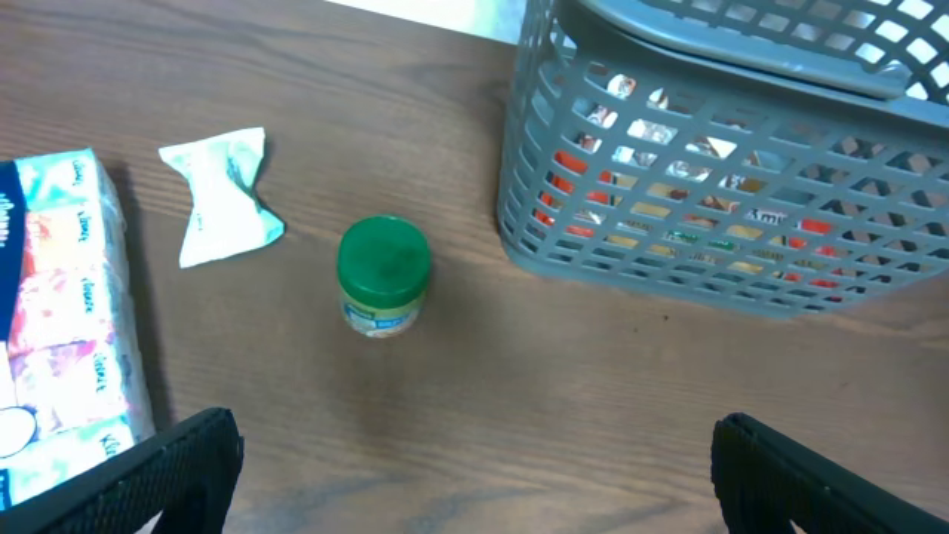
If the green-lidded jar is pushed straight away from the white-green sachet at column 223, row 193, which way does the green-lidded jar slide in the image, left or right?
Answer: right
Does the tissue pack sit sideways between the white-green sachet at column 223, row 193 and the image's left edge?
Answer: yes
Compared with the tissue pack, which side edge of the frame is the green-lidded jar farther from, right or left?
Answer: left
